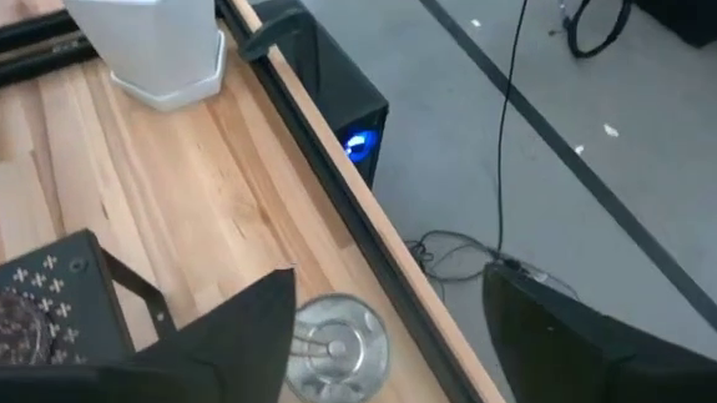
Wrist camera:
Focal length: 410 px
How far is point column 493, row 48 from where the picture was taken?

about 176.1 centimetres

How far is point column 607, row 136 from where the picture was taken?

about 156.3 centimetres

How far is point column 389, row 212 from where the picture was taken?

about 136.2 centimetres

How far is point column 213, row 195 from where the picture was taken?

about 40.8 centimetres

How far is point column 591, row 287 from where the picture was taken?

about 127.6 centimetres

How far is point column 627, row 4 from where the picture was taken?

about 160.9 centimetres

